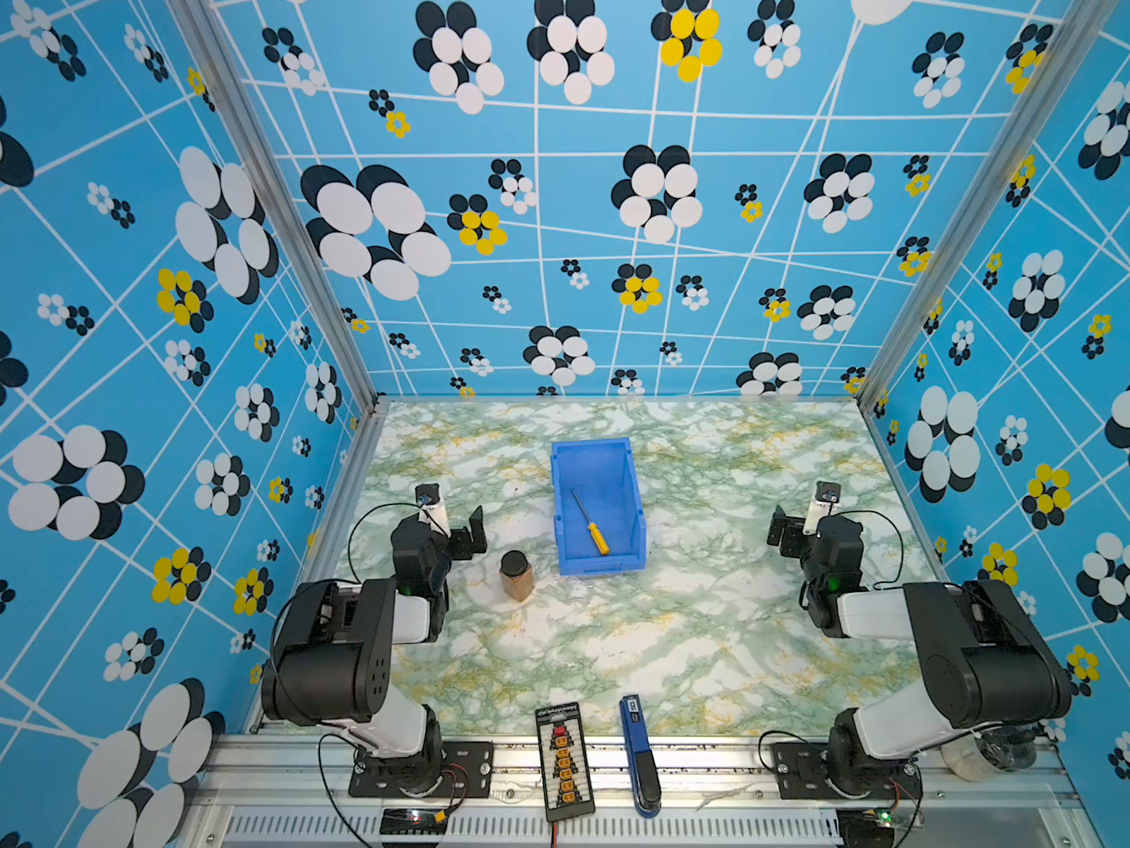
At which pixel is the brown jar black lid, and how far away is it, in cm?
(517, 572), 84.7 cm
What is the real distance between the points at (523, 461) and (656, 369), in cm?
37.8
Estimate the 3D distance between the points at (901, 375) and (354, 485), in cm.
120.2
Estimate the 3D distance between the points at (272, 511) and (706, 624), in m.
0.774
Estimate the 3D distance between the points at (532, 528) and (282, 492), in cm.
45.8
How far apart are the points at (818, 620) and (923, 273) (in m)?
0.724
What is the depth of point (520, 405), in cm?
121.0
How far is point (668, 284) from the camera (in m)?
1.041
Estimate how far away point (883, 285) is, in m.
1.022
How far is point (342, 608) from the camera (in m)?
0.531
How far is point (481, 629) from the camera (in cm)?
88.5
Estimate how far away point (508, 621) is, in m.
0.895
